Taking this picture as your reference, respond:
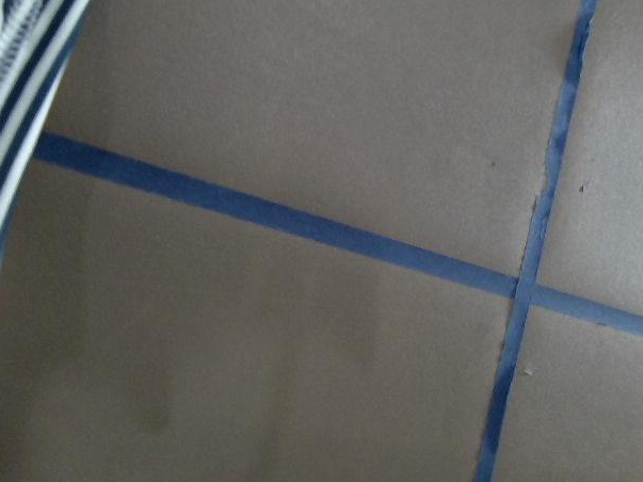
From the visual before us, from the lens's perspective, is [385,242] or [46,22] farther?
[385,242]

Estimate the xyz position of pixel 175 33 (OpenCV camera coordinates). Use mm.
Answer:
(-54, -76, 180)

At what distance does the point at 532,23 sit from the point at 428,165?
0.093 metres

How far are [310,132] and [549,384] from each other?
178mm

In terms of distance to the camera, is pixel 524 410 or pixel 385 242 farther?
pixel 524 410

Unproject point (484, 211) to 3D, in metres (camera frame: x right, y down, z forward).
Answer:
(0.076, -0.014, 0.231)

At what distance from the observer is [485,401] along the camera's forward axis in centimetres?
23.8

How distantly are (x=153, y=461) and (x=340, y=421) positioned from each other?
0.075 m

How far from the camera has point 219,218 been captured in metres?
0.189

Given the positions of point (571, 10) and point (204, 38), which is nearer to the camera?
point (204, 38)

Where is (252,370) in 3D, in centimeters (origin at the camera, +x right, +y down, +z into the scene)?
(-2.7, 5.1, 19.4)

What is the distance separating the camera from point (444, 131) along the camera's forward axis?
223mm

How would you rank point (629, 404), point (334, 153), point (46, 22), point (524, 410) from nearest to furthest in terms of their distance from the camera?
point (46, 22)
point (334, 153)
point (524, 410)
point (629, 404)

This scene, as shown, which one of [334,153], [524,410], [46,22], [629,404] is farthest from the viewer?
[629,404]

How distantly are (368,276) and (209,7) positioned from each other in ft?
0.403

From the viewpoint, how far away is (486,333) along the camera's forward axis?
0.234 metres

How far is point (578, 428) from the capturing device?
0.264 metres

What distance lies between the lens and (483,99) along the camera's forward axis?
0.756ft

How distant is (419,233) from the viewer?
0.219 metres

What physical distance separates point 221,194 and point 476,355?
139mm

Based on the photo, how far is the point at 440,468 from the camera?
0.228m

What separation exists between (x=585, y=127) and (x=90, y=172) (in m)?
0.235

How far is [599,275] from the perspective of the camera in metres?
0.260
